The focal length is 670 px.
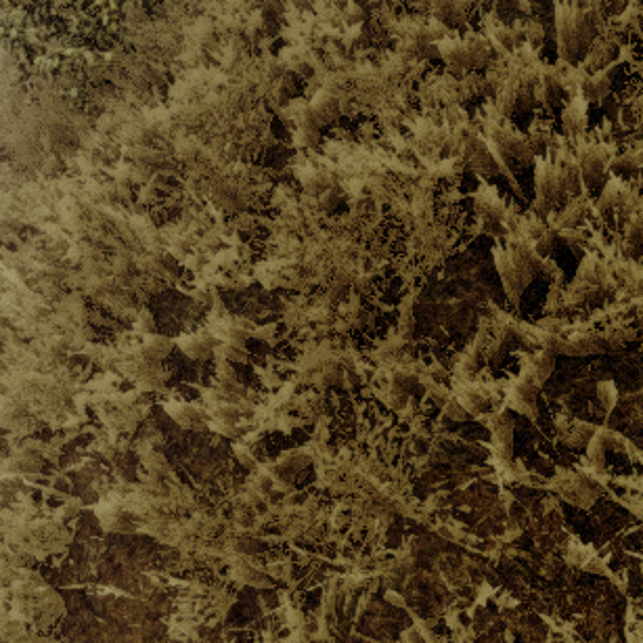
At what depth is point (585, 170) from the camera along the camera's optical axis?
2963 mm

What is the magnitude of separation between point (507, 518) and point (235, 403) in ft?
4.13

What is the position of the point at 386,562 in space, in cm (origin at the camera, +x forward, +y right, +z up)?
(266, 20, -87)

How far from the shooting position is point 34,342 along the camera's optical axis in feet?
11.8

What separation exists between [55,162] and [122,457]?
2.03 meters

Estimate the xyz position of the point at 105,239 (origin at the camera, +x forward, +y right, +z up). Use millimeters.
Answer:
(3731, -1271, 483)

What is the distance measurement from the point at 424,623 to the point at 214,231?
201 cm

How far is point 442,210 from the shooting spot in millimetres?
2798

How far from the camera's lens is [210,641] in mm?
2984

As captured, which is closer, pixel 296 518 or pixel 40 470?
pixel 296 518

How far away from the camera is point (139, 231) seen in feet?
11.9

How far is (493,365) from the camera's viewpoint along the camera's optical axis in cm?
296

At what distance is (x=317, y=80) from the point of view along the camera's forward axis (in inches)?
148

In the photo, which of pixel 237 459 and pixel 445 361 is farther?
pixel 237 459

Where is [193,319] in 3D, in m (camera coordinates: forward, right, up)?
(3.69, -0.73, 0.02)

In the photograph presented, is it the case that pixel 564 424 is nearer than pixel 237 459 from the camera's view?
Yes

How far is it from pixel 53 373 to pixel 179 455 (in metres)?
0.94

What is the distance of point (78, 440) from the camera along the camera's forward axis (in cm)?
365

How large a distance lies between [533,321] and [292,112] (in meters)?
1.71

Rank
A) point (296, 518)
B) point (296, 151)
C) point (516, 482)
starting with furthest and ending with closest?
point (296, 151) → point (516, 482) → point (296, 518)

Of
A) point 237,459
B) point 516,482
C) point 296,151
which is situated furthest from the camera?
point 296,151

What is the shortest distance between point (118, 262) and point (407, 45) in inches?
72.9

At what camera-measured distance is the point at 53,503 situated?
3552mm
